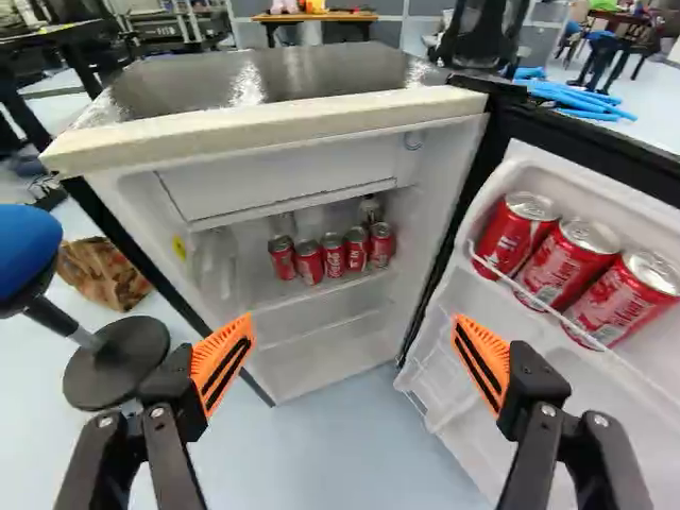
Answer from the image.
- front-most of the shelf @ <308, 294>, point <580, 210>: Point <580, 210>
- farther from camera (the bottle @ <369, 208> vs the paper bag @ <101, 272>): The paper bag
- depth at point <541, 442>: 9 cm
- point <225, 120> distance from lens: 22 cm
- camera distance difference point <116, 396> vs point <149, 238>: 44 cm
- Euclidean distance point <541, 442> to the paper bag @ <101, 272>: 123 cm
